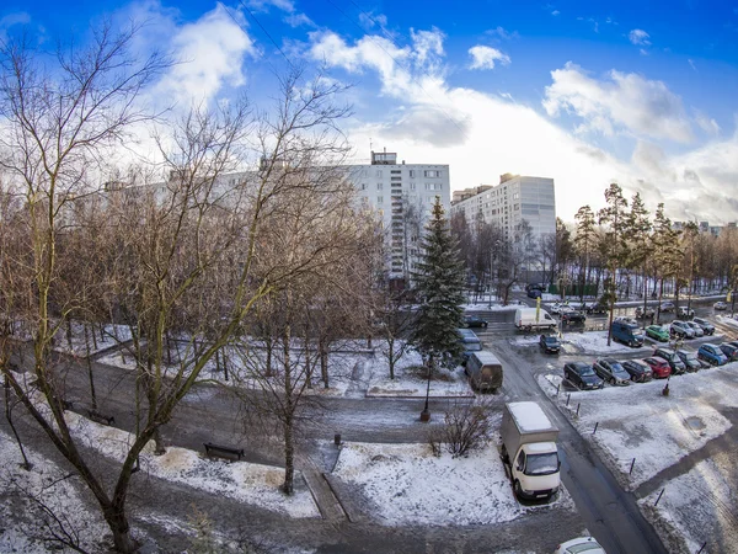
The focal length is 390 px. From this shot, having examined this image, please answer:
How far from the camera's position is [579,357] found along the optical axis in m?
25.9

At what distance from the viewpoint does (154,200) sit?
8.08m

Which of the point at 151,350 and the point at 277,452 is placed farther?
the point at 277,452

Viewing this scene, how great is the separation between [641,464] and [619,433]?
7.14ft

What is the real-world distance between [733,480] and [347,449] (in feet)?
41.8

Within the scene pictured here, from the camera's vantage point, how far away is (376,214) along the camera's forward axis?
93.5ft

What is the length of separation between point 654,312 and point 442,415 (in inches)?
1394

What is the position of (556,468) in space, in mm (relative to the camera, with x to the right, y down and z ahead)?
(5527, 5636, 11430)

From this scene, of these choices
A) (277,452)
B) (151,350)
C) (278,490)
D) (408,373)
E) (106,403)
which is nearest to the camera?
(151,350)

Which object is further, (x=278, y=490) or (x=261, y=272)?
(x=278, y=490)

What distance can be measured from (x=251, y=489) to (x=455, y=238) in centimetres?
1577

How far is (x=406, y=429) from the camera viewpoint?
15734mm

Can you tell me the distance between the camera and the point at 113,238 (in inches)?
363

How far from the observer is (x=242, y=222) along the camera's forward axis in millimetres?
7648

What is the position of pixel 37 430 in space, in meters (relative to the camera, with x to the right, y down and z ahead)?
(-12.23, 5.65, 14.31)

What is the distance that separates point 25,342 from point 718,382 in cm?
2978

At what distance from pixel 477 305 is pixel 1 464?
40.3 metres

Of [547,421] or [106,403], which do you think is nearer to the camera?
[547,421]

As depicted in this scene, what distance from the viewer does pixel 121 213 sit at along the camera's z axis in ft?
24.6

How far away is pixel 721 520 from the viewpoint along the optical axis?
10852 millimetres

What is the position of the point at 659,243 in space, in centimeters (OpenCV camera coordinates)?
(2758, -321, 3678)

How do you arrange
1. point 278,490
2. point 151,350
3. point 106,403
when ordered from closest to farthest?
point 151,350 < point 278,490 < point 106,403

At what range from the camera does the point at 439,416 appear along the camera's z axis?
55.1 ft
